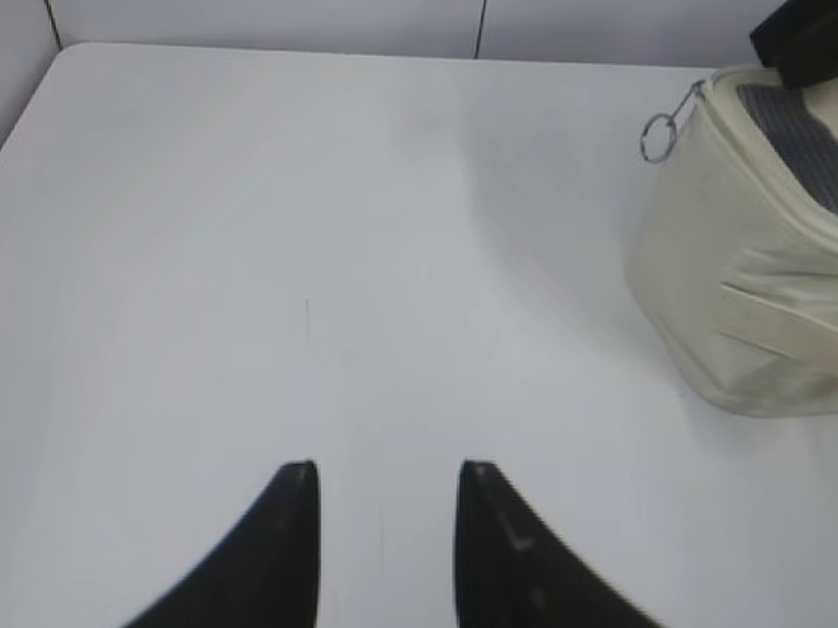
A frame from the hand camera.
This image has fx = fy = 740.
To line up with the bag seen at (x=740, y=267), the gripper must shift right.
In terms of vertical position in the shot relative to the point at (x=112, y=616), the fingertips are further up.
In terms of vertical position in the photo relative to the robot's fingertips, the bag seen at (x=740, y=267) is further up.
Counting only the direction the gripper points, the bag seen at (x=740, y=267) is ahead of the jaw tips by 24.9 centimetres.
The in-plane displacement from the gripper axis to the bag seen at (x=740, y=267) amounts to 17.6 centimetres to the right and 3.5 centimetres down.
